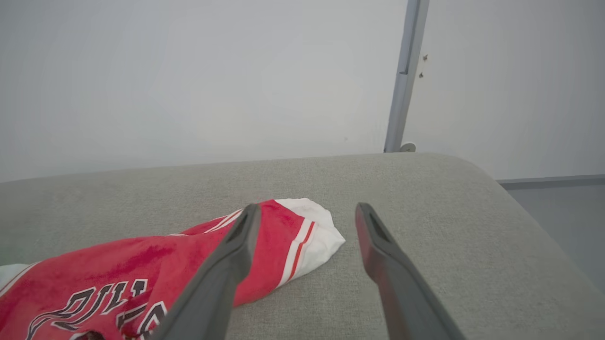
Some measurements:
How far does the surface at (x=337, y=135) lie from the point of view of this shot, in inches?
22.9 in

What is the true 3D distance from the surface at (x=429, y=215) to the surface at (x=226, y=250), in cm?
29.1 cm

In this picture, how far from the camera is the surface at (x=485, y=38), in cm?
51.0 cm

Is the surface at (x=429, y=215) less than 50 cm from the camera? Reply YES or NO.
YES

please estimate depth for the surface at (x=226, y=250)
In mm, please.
79 mm

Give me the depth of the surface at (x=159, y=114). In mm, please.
529 mm

